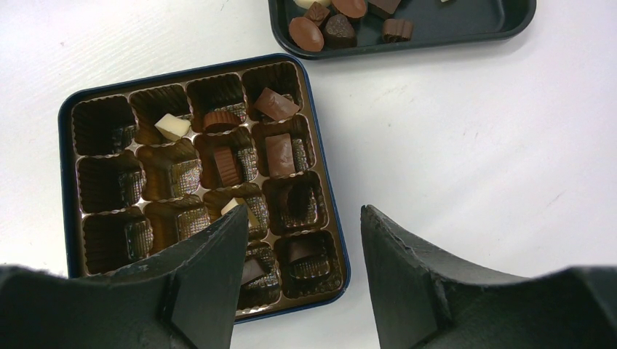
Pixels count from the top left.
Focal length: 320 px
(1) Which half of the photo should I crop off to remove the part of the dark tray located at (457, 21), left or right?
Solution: Right.
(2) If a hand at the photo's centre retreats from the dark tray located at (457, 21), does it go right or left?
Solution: Left.
